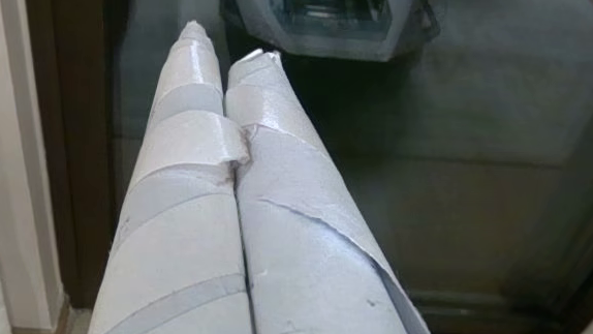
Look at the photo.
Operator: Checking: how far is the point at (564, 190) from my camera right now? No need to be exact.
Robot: 1.3 m.
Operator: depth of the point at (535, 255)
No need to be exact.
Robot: 1.4 m.
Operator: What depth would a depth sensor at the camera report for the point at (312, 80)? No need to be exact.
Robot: 1.0 m.
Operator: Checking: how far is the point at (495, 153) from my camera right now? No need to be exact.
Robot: 1.2 m.
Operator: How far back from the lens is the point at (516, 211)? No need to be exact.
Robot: 1.3 m.
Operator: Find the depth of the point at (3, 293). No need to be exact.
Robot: 1.2 m.
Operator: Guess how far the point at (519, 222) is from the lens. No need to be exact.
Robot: 1.3 m.
